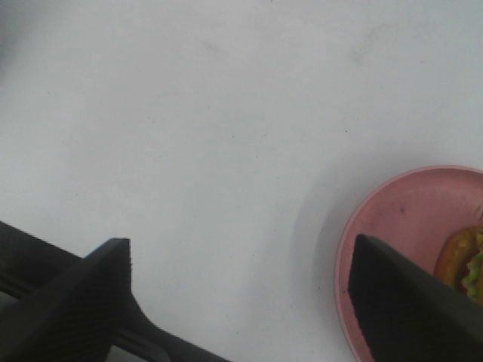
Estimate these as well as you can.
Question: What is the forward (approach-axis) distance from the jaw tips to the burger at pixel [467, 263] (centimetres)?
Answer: around 13.3 centimetres

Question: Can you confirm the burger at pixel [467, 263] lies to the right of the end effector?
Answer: yes

